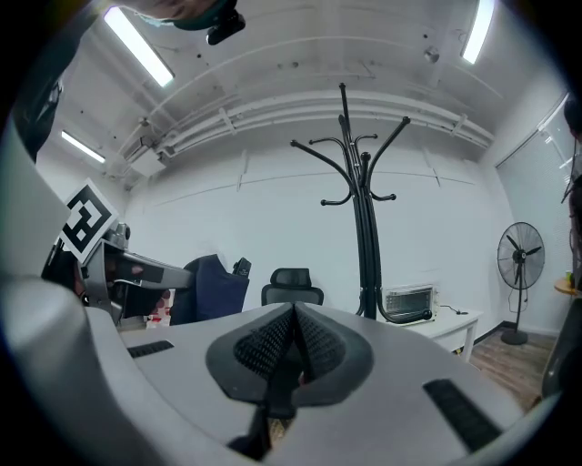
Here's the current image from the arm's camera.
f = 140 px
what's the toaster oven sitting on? the toaster oven is on a white table.
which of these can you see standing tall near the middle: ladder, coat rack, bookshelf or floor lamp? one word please rack
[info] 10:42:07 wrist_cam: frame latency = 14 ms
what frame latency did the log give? the log gave a frame latency of 14 ms.
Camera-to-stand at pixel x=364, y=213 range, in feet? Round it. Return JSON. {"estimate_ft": 1}
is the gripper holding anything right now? no, it doesn't look like the gripper is holding anything.
